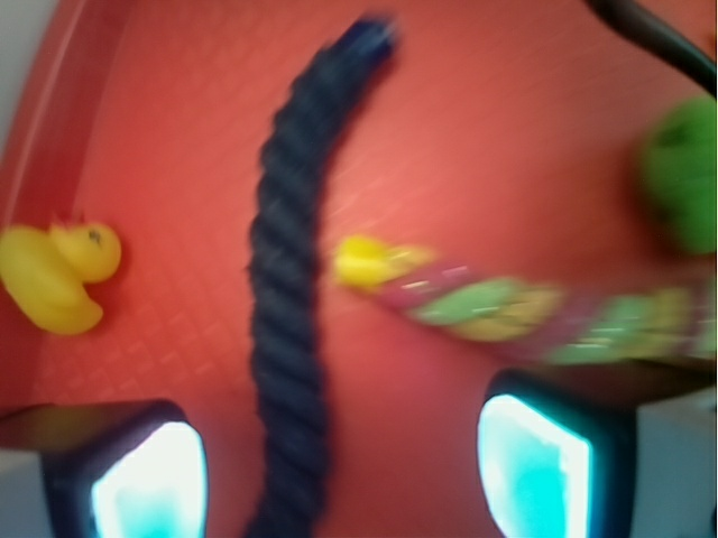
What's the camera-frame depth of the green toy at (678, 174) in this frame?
Roughly 2.9 inches
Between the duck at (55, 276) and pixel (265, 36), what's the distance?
Roughly 3.6 inches
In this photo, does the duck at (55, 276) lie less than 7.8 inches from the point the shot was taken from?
Yep
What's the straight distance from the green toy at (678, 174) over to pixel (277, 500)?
Roughly 4.8 inches
